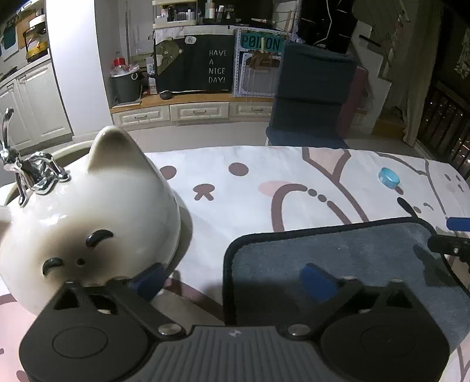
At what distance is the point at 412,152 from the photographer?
6.387 feet

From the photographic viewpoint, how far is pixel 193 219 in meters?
0.217

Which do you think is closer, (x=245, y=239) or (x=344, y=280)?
(x=344, y=280)

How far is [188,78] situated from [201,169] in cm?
161.6

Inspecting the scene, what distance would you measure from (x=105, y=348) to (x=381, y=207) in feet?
1.036

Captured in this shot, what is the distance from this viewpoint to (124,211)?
0.392ft

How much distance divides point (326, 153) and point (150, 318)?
32.6cm

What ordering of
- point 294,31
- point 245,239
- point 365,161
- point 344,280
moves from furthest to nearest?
point 294,31 → point 365,161 → point 245,239 → point 344,280

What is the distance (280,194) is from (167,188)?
0.131m

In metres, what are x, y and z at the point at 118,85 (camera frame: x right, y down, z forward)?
(-0.939, -1.043, 1.359)

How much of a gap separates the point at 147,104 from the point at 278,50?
3.642 ft

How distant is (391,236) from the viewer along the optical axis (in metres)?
0.212

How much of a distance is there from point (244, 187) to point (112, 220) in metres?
0.161

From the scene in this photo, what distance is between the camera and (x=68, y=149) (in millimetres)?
123

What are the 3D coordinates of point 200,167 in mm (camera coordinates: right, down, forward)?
(-42, -58, 264)

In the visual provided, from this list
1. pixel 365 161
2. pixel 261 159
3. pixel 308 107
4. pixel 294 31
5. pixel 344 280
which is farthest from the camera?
pixel 294 31

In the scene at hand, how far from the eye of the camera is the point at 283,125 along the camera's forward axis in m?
0.929

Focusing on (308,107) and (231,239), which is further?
(308,107)

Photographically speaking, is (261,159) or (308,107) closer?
(261,159)

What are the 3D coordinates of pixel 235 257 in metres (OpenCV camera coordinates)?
(0.001, 0.036, 0.185)

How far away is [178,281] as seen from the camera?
0.177 meters

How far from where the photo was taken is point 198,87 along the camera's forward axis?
1546 millimetres

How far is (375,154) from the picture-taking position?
33.2cm
